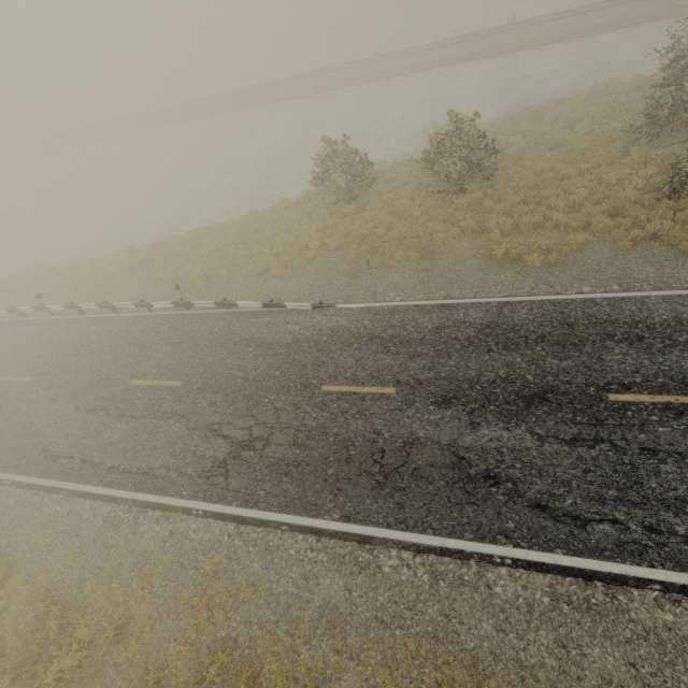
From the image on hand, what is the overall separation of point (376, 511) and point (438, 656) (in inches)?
106

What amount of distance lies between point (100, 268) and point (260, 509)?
56.9 ft

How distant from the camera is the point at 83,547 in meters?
9.30

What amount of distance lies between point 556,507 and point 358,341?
6.72m

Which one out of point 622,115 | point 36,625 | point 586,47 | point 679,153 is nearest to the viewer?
point 36,625

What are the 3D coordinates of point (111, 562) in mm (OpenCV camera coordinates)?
(-5967, 5609, 8820)

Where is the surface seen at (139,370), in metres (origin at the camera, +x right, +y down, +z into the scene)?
(-7.66, 0.99, 12.87)

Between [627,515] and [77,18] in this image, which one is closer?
[627,515]

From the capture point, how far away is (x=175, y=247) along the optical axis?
61.2ft

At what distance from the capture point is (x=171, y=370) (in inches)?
491

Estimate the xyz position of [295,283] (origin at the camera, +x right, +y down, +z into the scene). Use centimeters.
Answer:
(-206, -256, 1451)

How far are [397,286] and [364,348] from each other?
3.27 m

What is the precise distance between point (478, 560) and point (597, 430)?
4.03 metres

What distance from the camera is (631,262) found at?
1112cm

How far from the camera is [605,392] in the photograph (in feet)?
27.6

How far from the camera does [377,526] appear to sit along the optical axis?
25.7ft

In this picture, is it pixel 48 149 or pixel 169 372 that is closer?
pixel 169 372

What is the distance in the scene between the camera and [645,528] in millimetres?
6707

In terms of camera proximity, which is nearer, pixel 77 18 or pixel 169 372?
pixel 169 372

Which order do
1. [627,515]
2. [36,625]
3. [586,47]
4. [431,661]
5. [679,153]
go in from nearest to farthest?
1. [431,661]
2. [627,515]
3. [36,625]
4. [679,153]
5. [586,47]
